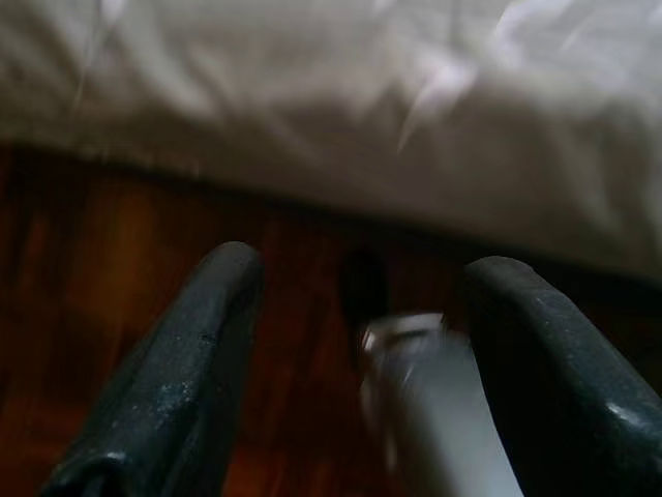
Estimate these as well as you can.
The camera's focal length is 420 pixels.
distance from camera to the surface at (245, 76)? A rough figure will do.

about 0.23 m

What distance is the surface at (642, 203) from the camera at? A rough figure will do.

about 0.23 m

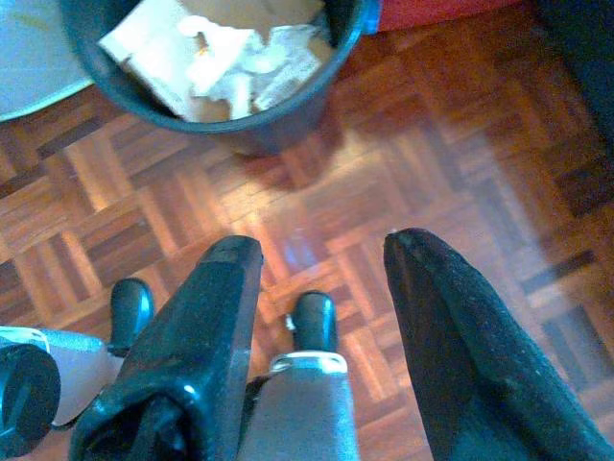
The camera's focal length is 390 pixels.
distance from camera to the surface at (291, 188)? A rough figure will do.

about 0.65 m

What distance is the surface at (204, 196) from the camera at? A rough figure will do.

about 0.65 m

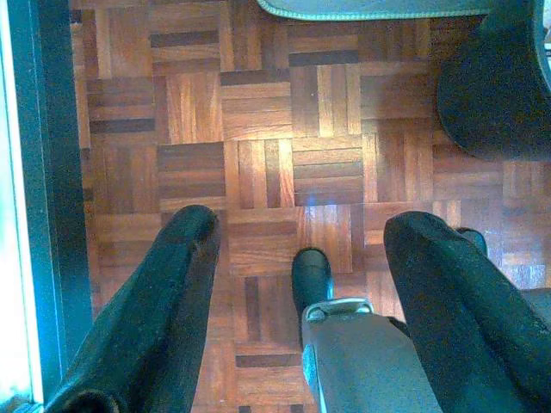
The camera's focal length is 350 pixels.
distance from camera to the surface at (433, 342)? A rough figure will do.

about 0.08 m

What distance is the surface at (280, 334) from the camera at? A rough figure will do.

about 0.64 m

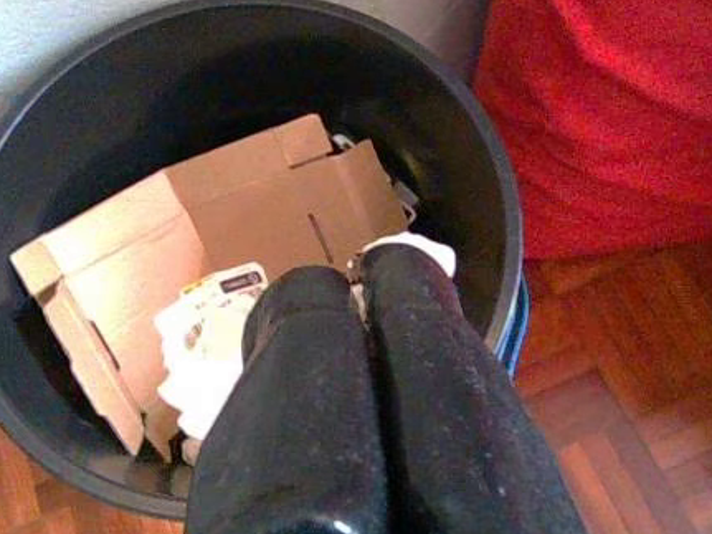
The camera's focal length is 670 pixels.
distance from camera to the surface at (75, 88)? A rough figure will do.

about 0.38 m

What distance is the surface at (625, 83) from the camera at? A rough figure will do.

about 0.42 m

